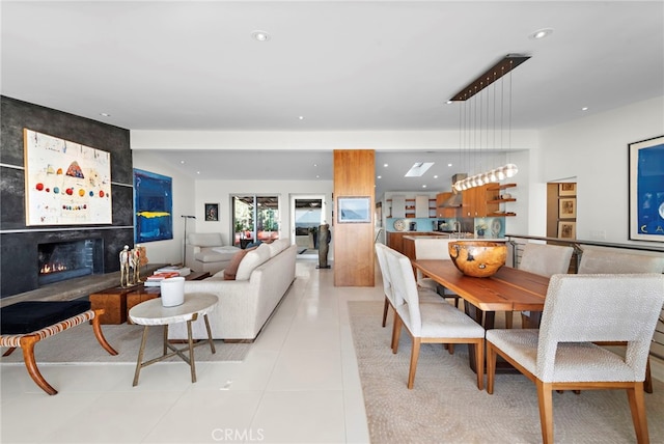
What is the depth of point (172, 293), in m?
2.100
